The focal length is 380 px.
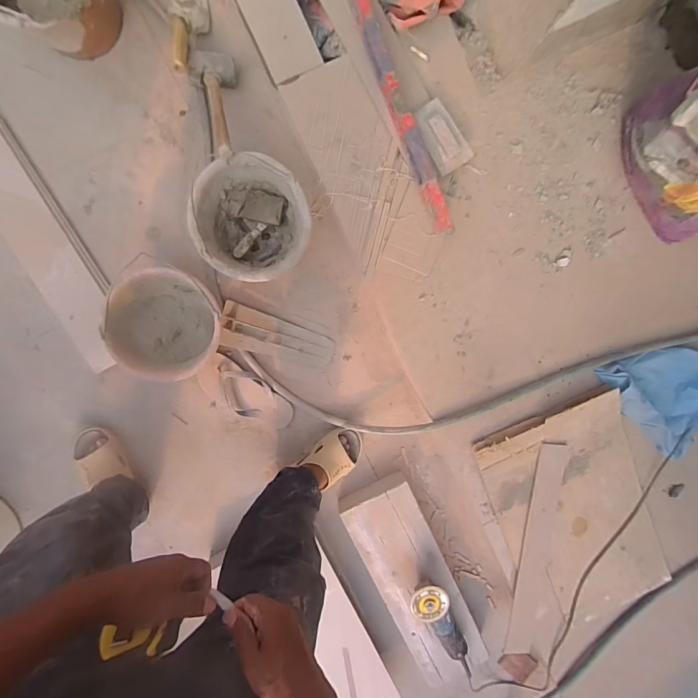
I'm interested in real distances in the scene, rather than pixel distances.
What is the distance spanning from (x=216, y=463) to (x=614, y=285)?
112.2 centimetres

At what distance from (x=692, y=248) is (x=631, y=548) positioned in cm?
85.0

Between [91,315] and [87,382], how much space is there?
0.17 meters

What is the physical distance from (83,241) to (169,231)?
0.681ft

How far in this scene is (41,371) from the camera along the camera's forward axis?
96.4 centimetres

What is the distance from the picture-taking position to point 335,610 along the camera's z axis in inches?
39.87

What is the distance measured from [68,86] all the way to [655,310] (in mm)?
1530

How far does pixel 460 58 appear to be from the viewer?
34.23 inches

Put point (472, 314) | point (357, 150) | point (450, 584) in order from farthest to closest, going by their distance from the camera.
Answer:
point (450, 584), point (472, 314), point (357, 150)

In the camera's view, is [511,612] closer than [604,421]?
No

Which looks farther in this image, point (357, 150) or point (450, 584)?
point (450, 584)

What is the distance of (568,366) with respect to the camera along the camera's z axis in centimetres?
99.8

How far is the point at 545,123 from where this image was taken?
89.2 cm

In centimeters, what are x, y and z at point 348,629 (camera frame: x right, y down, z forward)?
(0.0, 75.3, 101.5)

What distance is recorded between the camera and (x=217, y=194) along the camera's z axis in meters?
0.85

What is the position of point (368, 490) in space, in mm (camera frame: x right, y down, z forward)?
(57, 397, 1067)

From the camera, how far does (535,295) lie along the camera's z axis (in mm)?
976

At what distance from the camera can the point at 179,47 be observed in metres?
0.82

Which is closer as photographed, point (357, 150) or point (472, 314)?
point (357, 150)

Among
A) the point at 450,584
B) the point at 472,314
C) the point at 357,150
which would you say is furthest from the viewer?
the point at 450,584

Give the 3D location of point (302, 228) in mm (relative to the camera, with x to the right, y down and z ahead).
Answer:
(-100, -258, 833)

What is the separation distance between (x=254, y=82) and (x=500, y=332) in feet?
2.70

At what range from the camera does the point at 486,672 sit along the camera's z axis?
1113mm
